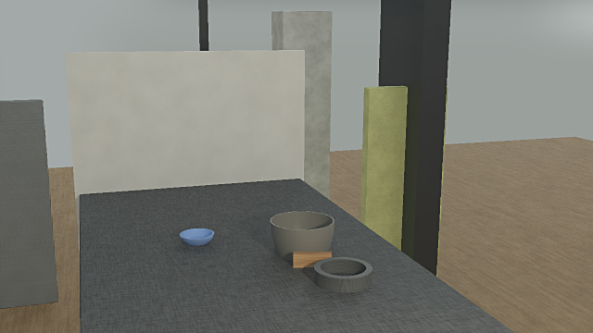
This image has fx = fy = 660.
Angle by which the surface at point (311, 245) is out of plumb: 10°
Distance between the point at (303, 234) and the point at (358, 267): 11.4cm
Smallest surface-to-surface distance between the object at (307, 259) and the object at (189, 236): 18.8cm
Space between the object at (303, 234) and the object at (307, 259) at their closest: 1.0cm
